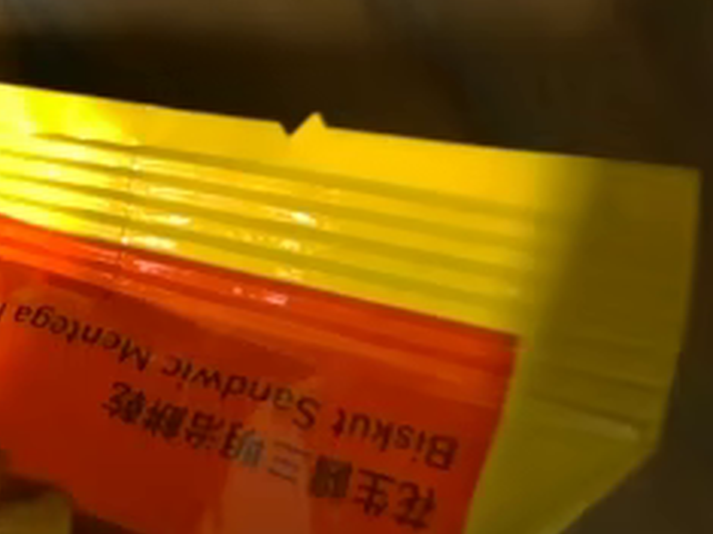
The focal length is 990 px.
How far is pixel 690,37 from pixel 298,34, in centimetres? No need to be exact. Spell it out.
three centimetres

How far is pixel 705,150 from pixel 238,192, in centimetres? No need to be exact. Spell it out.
five centimetres

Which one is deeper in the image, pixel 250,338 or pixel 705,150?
pixel 705,150

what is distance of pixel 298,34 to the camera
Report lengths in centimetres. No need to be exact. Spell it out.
nine centimetres

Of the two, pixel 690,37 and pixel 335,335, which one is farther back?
pixel 690,37

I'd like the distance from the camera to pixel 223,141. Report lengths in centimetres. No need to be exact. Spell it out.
seven centimetres

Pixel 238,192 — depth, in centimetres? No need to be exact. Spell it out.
seven centimetres

